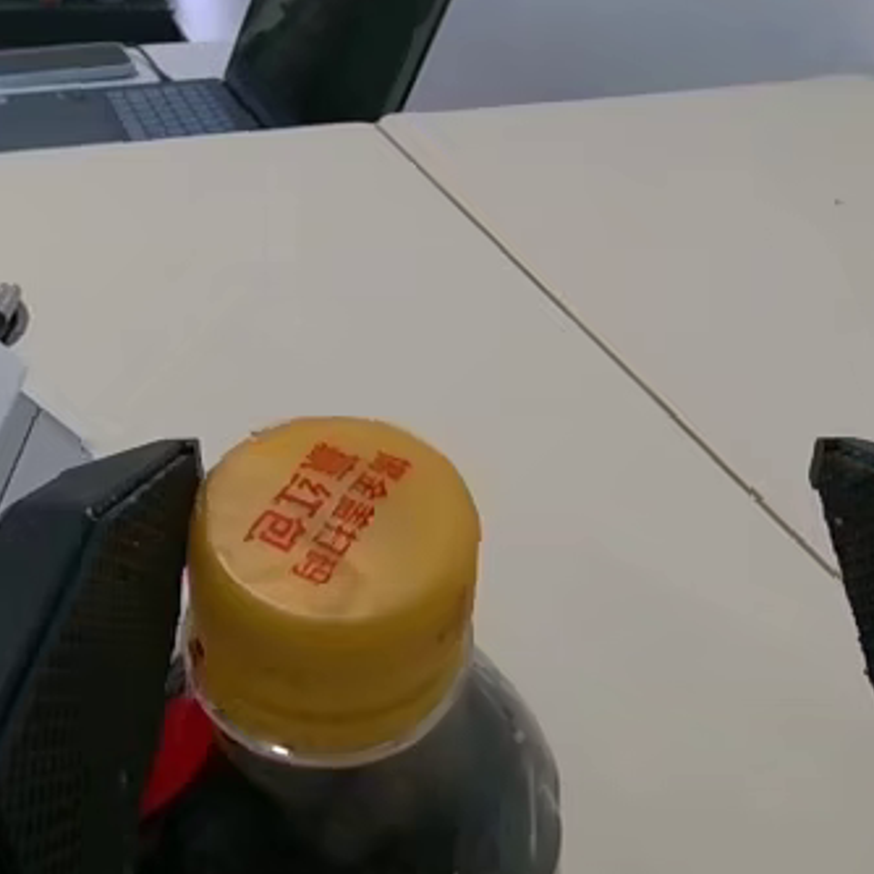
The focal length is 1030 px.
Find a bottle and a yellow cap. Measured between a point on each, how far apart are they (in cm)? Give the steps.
Bottle: at (354, 843), depth: about 10.0 cm
Yellow cap: at (338, 529), depth: about 9.3 cm
Difference in the image plane: about 3.2 cm
Depth difference = 10.0 - 9.3 = 0.7 cm
Straight-line distance = sqrt(difference in the image plane^2 + depth difference^2) = sqrt(3.2^2 + 0.7^2) = 3.3 cm
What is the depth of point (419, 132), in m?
0.580
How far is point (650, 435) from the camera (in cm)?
36.4
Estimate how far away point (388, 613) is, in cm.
8.7
